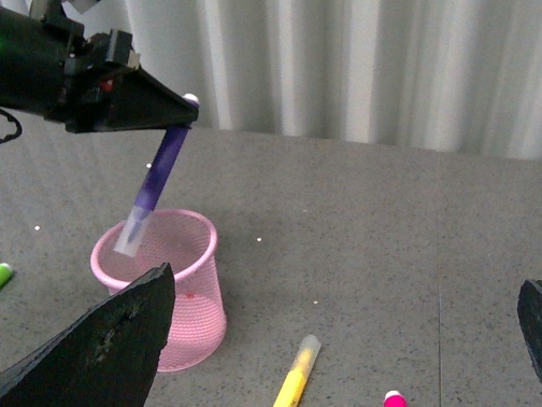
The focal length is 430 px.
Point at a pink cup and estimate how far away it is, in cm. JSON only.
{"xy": [180, 237], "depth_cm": 35.2}
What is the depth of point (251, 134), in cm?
70.8
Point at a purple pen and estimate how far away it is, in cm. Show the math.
Location: (130, 239)
Edge pixels: (123, 253), (180, 125)
Apparent size = sqrt((180 - 123)^2 + (253 - 125)^2) = 140 px
Actual size ≈ 10.7 cm
Depth = focal length * actual size / apparent size = 430 * 10.7 / 140 = 32.9 cm
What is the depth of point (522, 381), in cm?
32.5
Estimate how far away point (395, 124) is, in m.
0.680
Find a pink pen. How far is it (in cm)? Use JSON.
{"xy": [395, 402], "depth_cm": 30.0}
